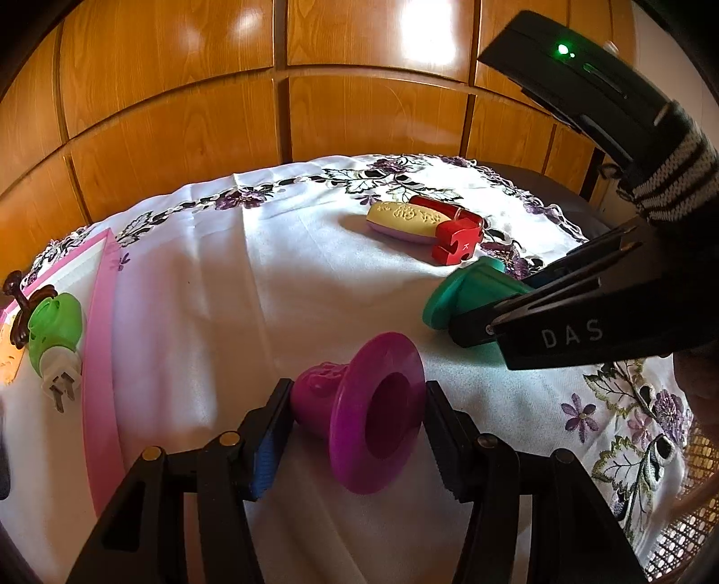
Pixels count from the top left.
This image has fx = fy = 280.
the surface at [320, 273]-the surface at [568, 435] closer to camera: the surface at [568, 435]
the surface at [290, 524] distance from lens: 7.9 centimeters
est. distance the surface at [289, 131] to the surface at [568, 435]: 50.4 centimeters
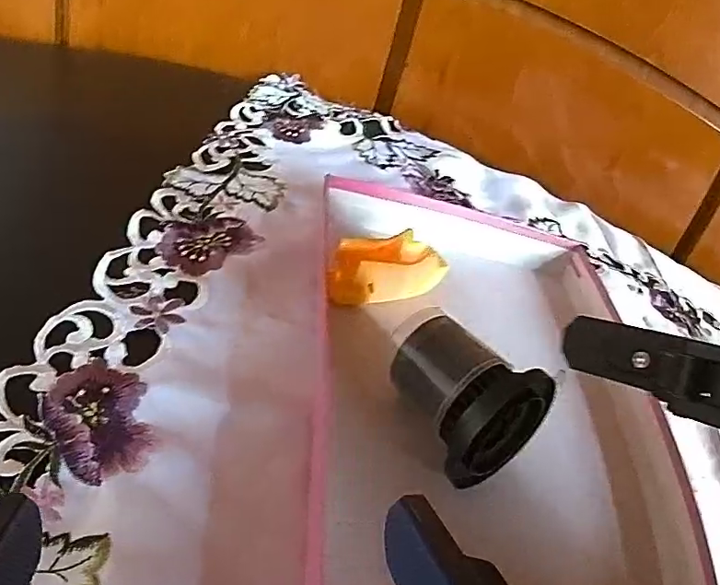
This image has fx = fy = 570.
the surface at [32, 334]-the surface at [332, 580] closer to camera: the surface at [332, 580]
the surface at [621, 538] distance from lens: 23.6 centimeters
est. distance the surface at [193, 368] to the surface at [332, 580]: 11.0 centimeters
